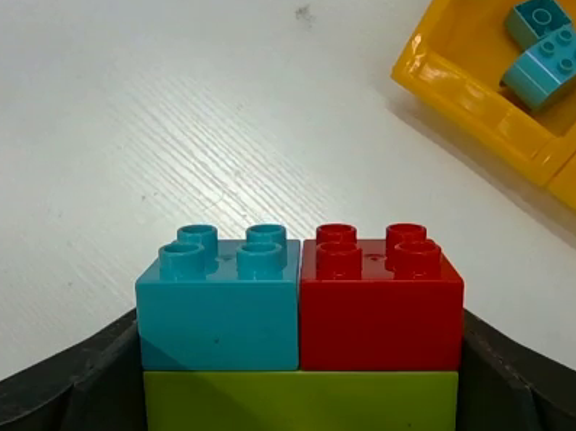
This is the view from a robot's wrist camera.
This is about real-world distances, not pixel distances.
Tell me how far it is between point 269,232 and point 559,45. About 31.5 centimetres apart.
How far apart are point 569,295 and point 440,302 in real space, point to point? Looks like 27.5 centimetres.
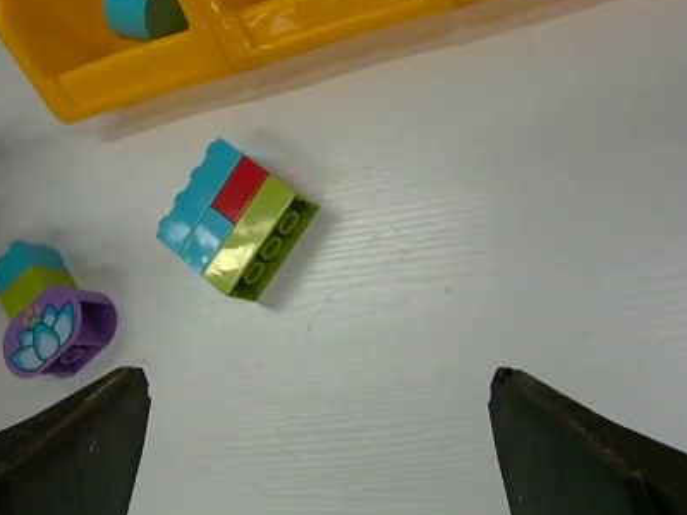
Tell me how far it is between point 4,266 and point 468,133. About 27.8 centimetres apart.
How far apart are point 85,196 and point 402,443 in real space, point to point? Looks like 24.9 centimetres.
